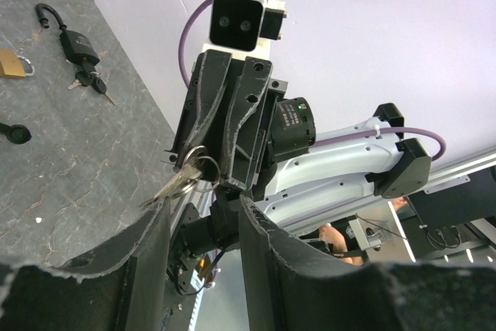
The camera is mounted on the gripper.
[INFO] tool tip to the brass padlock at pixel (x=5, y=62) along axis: 0.244 meters
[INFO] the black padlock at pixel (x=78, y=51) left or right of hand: Left
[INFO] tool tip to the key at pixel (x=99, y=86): 0.449 meters
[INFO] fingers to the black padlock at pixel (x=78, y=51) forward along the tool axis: 0.373 meters
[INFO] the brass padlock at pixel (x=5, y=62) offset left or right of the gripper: 0.241 meters left
